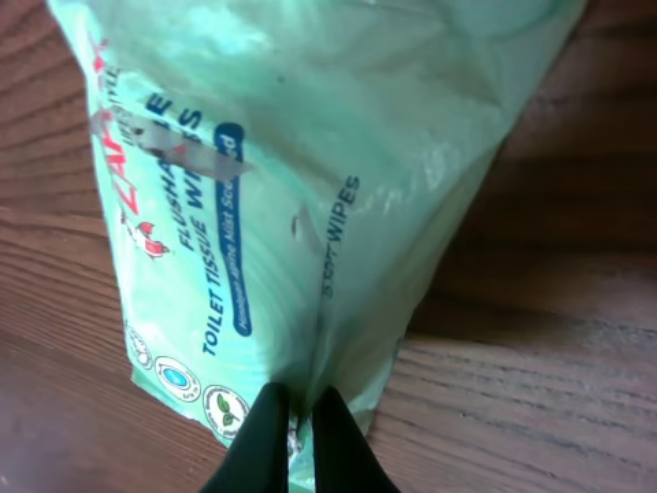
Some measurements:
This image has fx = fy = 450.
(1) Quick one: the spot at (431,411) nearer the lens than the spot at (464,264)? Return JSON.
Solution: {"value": false}
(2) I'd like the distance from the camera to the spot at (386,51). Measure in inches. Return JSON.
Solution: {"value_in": 3}
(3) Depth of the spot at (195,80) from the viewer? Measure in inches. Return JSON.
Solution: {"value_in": 3}
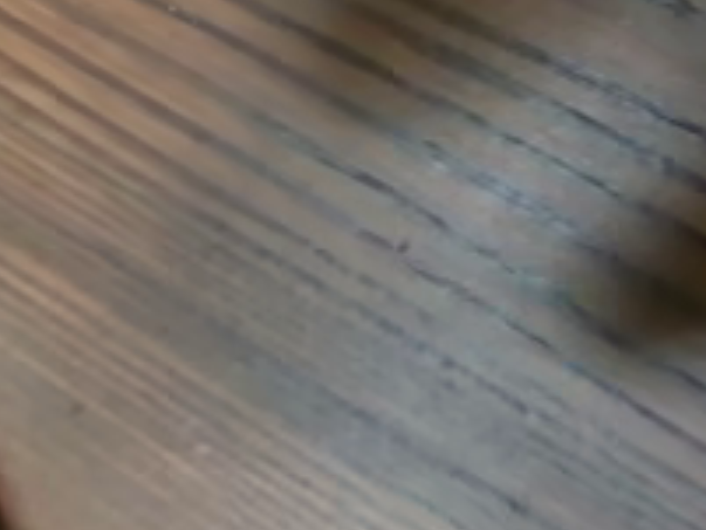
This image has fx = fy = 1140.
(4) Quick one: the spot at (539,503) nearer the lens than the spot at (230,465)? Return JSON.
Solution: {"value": true}
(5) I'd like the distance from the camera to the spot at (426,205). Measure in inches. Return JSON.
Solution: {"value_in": 4}
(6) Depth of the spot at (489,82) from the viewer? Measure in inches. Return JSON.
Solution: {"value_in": 4}
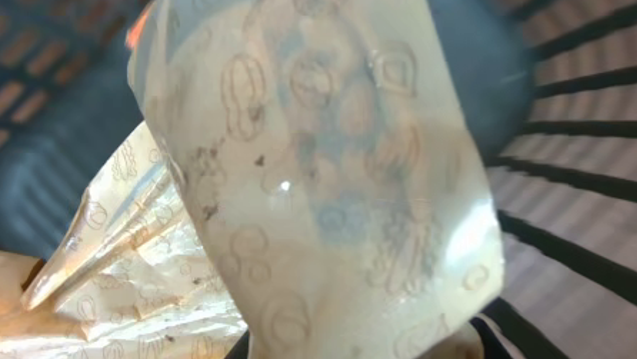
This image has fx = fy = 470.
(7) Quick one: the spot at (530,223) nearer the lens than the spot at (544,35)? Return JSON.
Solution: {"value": true}
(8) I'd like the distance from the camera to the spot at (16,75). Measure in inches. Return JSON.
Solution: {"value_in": 11}
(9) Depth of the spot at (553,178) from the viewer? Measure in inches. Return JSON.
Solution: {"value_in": 9}
